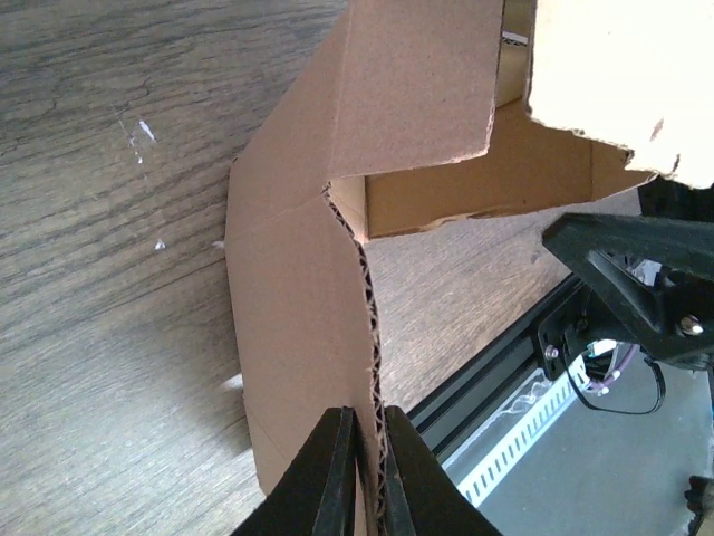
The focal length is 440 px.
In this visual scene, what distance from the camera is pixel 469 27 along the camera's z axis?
80 millimetres

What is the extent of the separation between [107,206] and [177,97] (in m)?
0.073

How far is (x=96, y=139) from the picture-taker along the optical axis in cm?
22.7

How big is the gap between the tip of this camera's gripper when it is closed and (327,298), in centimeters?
3.1

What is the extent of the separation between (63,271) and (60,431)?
8.3cm

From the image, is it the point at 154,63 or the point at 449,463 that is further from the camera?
the point at 449,463

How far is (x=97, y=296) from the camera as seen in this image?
0.757 ft

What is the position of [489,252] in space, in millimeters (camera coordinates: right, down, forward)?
(118, -18, 405)

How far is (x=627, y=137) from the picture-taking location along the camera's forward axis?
0.071m

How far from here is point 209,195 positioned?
0.855ft

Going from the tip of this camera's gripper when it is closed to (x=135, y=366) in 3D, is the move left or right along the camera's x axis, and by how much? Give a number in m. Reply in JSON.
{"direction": "left", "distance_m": 0.127}

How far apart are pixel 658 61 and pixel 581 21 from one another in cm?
1.8

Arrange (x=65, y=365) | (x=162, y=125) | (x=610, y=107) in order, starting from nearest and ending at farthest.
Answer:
(x=610, y=107) → (x=65, y=365) → (x=162, y=125)

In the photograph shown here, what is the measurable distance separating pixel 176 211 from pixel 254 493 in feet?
0.615

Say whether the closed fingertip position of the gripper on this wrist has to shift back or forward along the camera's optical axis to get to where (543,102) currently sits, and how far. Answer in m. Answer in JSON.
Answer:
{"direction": "back", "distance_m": 0.032}

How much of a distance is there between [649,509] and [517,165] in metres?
0.688

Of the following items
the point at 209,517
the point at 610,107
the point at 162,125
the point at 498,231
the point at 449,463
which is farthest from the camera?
the point at 498,231

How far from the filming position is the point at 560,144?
15.7cm

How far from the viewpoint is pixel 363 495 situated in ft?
0.278

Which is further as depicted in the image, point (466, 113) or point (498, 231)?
point (498, 231)

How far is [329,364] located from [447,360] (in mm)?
296

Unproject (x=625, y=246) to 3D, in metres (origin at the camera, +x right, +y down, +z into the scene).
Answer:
(0.086, -0.008, 0.141)

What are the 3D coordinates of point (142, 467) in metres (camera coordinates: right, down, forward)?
(-0.125, 0.111, 0.247)

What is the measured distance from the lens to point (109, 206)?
232 millimetres

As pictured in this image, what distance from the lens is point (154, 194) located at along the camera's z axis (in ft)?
0.800

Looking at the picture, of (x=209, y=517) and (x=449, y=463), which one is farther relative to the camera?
(x=449, y=463)

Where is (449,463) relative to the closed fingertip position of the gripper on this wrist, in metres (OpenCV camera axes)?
(0.077, 0.135, 0.289)
